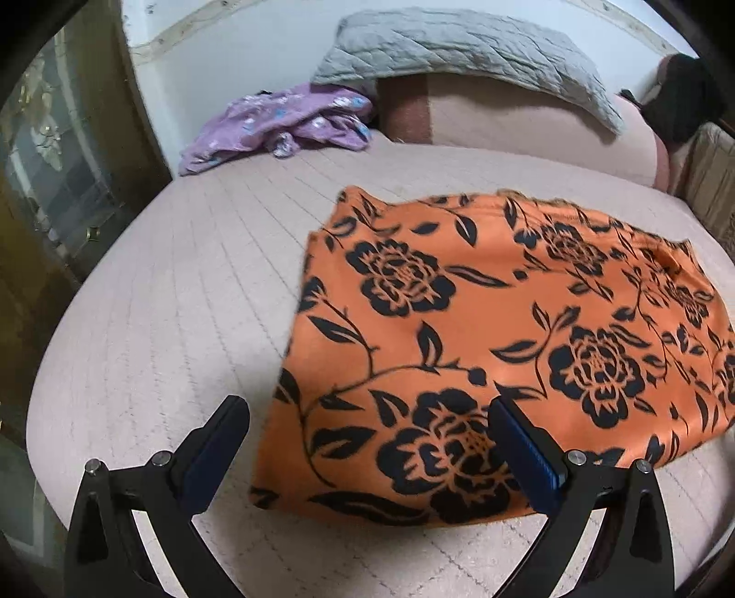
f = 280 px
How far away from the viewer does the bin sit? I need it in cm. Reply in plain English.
I can't find the bin in this picture.
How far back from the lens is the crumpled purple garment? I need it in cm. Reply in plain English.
Approximately 39.5 centimeters.
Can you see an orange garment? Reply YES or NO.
YES.
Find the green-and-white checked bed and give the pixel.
I can't answer that: there isn't a green-and-white checked bed in the photo.
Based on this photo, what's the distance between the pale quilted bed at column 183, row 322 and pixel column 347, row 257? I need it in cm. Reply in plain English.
Roughly 15.9 centimeters in a straight line.
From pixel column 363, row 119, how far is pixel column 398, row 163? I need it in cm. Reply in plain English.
Somewhere around 20.6 centimeters.
